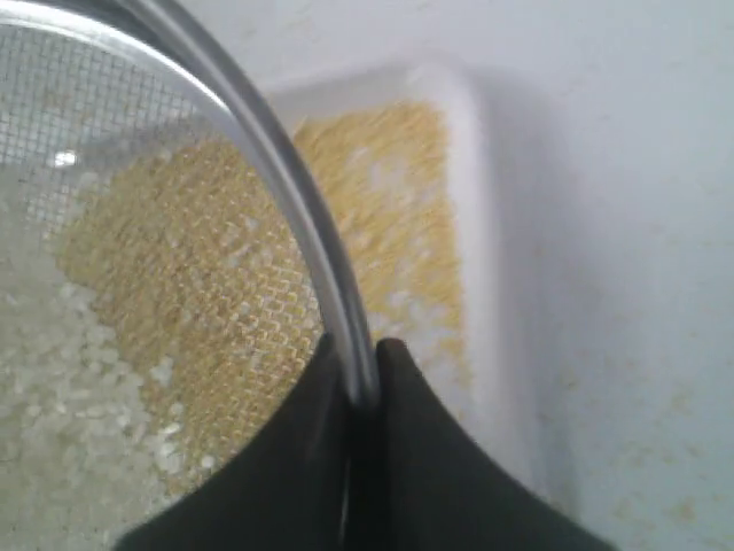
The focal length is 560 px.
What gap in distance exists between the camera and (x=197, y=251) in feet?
0.491

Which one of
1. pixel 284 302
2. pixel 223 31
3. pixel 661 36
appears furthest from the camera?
pixel 223 31

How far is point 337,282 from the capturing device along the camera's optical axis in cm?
9.6

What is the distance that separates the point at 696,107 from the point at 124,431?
0.194 m

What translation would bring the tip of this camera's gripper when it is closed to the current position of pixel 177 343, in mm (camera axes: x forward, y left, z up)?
(30, 52, 9)

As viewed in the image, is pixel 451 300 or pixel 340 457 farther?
pixel 451 300

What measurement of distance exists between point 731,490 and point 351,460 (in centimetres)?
14.5

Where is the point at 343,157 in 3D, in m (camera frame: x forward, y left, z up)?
(0.204, 0.008, 0.034)

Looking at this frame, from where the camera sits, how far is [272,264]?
0.466ft

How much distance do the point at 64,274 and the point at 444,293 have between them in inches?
4.56

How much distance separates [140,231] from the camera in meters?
0.152

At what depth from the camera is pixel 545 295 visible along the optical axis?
0.622ft

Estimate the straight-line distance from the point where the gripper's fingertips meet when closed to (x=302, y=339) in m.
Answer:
0.027

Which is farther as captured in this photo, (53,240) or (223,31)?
(223,31)

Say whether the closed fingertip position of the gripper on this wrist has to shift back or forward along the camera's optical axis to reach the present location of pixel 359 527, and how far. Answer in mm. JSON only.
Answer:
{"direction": "back", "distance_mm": 25}

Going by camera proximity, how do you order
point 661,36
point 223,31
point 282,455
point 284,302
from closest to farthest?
point 282,455, point 284,302, point 661,36, point 223,31

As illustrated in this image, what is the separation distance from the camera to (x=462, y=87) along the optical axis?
0.638ft

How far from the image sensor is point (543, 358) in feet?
0.620

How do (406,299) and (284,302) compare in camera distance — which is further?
(406,299)

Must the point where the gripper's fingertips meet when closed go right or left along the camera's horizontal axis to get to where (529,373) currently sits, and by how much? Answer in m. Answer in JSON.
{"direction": "right", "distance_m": 0.052}

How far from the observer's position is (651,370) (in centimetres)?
18.2

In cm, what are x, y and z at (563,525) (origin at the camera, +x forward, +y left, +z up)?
(6.1, -2.1, -2.9)

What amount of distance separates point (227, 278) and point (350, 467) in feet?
0.221

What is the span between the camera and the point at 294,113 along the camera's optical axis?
20.7cm

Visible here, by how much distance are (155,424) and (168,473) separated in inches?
0.50

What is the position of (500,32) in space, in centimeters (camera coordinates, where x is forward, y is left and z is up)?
(19.6, -4.6, 7.5)

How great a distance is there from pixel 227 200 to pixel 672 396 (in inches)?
5.88
